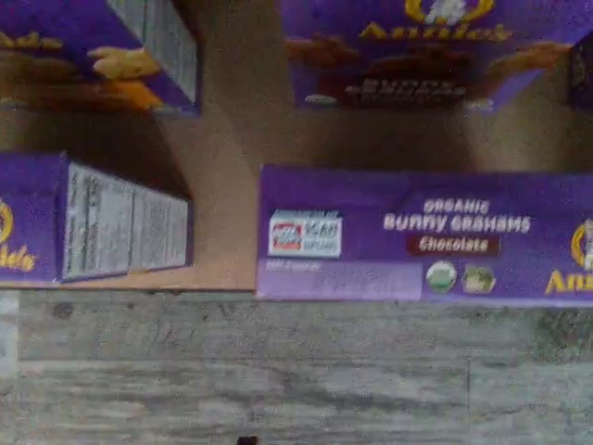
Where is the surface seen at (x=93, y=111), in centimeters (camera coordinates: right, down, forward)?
(-14.6, -8.3, 38.7)

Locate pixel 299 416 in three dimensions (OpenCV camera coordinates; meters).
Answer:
(-0.004, 0.150, 0.458)

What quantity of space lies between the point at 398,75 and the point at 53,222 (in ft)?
0.655

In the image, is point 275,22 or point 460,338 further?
point 460,338

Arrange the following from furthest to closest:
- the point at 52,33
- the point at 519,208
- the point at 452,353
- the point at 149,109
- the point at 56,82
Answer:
the point at 452,353 → the point at 149,109 → the point at 56,82 → the point at 52,33 → the point at 519,208

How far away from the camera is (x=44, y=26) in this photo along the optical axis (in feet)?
0.796

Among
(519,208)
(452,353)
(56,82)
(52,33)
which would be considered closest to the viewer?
(519,208)

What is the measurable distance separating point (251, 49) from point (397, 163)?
131mm

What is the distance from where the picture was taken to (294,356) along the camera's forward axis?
46.0 centimetres

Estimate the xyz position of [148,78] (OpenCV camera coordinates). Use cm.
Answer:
(-8.6, -8.5, 31.1)

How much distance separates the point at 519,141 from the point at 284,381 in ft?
0.846

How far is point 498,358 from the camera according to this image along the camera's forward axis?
1.489 feet

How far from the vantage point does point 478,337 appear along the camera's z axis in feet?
1.493

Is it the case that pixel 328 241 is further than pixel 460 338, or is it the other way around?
pixel 460 338

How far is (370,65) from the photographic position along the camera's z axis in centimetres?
29.6

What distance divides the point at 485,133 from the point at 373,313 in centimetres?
16.7

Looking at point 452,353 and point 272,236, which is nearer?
point 272,236

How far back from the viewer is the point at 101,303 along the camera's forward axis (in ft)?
1.534

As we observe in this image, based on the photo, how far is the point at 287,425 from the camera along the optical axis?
0.458m

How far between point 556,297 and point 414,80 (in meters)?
0.170

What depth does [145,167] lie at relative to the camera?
39.8 cm

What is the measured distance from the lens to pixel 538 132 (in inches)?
15.36

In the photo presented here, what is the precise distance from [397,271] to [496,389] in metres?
0.312
